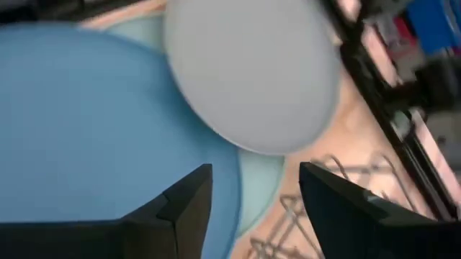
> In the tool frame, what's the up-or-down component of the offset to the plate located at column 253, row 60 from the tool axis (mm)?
Viewed through the wrist-mounted camera, the plate located at column 253, row 60 is displaced vertically from the gripper's boresight by 32 mm up.
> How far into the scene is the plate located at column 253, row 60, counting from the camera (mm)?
Judging by eye, the plate located at column 253, row 60 is 335 mm from the camera.
